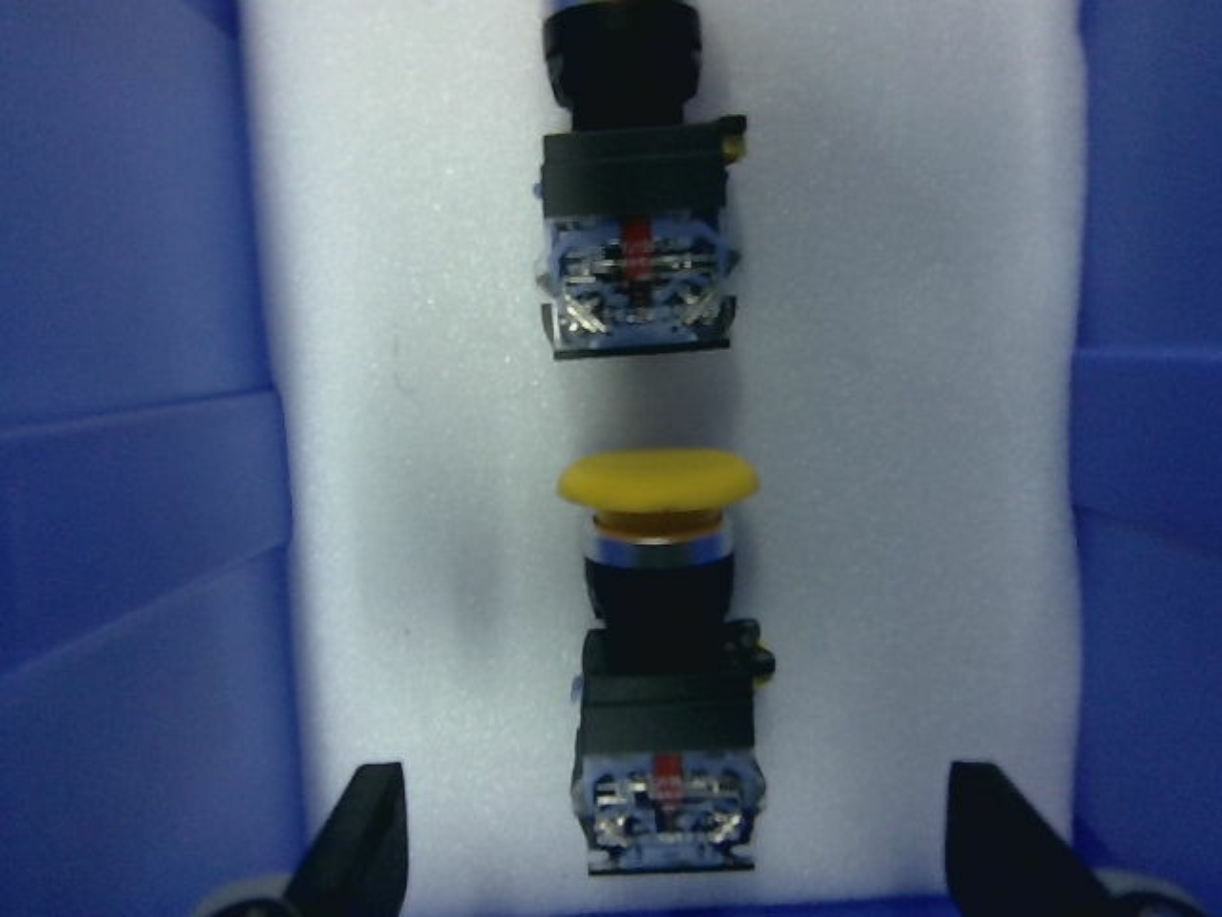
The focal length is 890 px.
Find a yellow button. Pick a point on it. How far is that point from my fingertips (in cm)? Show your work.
Where the fingertips would meet: pixel (684, 779), depth ≈ 16.0 cm
Yellow button: pixel (642, 482), depth ≈ 16.4 cm
Ahead = object depth − fingertip depth = 16.4 − 16.0 = 0.4 cm
Right of the fingertips ≈ -0.8 cm
Down from the fingertips ≈ -5.4 cm
Straight-line distance = √(ahead² + right² + down²) = √(0.4² + (-0.8)² + (-5.4)²) = 5.5 cm
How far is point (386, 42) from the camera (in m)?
0.180
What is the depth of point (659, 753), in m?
0.166
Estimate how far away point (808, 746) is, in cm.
19.8
